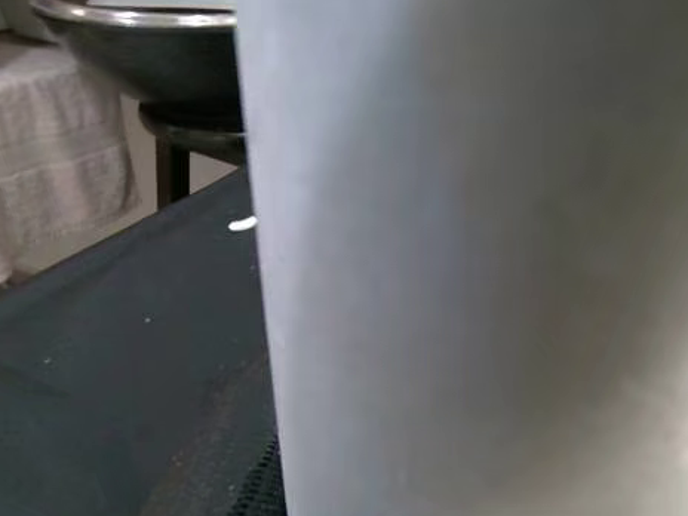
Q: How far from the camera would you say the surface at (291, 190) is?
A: 49 millimetres.
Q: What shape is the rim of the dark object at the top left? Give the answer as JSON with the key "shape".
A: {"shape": "curved"}
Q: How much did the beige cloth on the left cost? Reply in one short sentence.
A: I can't tell the cloth's price from a photo.
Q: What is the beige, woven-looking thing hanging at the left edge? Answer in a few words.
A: A cloth, possibly a towel
